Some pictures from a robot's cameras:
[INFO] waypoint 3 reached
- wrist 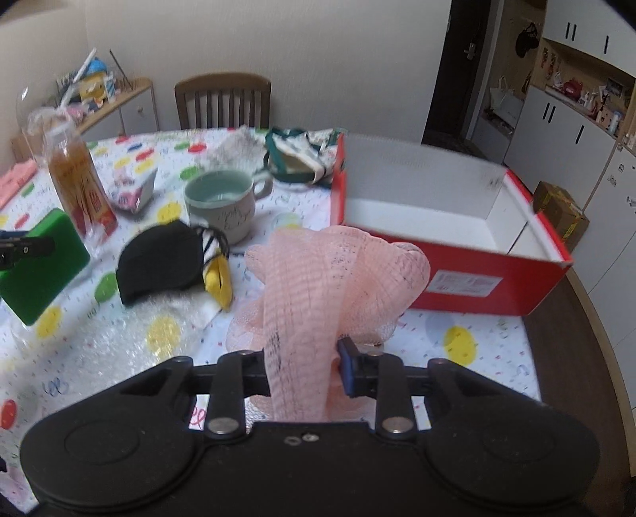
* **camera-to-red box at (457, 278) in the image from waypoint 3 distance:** 11 inches.
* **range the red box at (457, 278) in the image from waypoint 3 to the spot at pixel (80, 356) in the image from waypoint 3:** 16 inches.
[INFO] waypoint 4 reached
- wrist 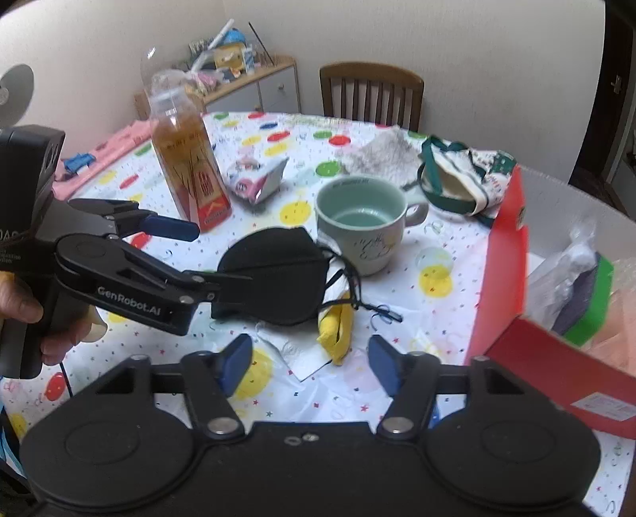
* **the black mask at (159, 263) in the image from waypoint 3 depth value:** 12 inches.
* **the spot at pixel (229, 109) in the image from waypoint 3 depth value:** 45 inches.
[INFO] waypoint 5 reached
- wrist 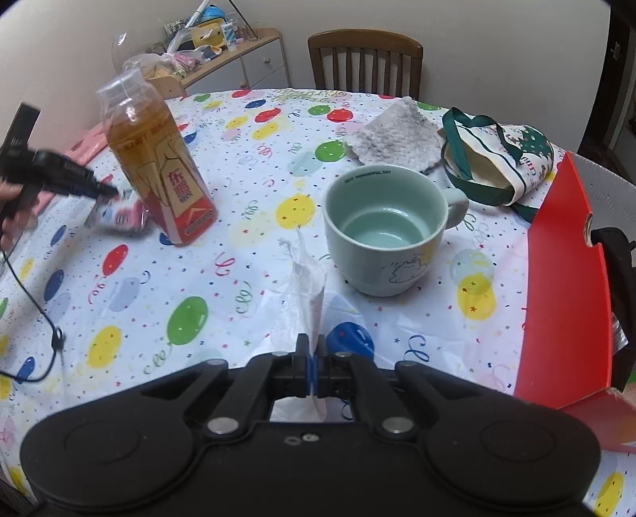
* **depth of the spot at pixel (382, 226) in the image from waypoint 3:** 16 inches.
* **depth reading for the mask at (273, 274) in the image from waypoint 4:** 10 inches.
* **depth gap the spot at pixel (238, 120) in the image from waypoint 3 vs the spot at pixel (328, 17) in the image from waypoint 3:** 12 inches.
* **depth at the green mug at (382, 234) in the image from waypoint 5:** 10 inches.
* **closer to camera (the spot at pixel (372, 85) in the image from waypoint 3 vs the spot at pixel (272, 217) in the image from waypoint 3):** The spot at pixel (272, 217) in the image from waypoint 3.
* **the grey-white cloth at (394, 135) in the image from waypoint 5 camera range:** 12 inches.
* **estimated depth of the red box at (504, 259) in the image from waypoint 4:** 8 inches.
